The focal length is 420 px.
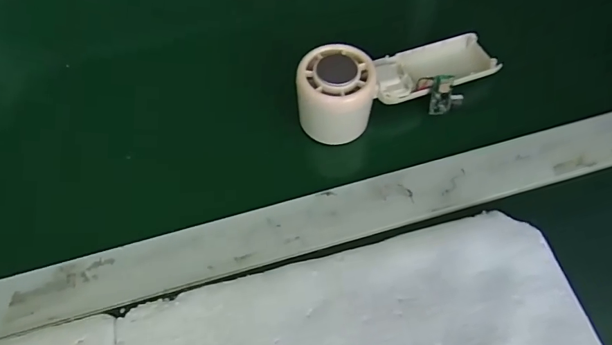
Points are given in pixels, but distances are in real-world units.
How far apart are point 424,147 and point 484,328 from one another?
156mm

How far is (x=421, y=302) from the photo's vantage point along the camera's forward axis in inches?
10.09

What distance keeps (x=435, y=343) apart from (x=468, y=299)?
0.114 ft

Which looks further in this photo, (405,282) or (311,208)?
(311,208)

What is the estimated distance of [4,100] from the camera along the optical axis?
730 mm

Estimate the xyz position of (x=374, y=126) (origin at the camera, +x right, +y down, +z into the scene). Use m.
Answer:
(0.057, -0.038, 0.351)

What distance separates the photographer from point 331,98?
11.62 inches

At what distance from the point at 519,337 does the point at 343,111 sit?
0.18m

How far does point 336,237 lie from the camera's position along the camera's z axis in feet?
0.93

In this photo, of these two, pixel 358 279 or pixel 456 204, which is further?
pixel 456 204

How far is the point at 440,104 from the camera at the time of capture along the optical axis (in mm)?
326

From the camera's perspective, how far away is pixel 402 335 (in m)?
0.25

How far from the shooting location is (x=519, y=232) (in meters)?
0.27

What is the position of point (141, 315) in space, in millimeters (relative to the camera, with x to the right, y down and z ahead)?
(-102, 89, 261)

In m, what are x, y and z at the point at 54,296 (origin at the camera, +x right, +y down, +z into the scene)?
(-0.167, 0.082, 0.280)

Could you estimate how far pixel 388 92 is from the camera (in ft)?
1.04

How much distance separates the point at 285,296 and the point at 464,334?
0.355 ft

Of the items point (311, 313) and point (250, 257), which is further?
point (250, 257)

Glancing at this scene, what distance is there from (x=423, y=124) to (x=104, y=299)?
0.27 m

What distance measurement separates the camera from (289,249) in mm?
286

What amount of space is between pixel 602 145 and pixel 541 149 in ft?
0.14
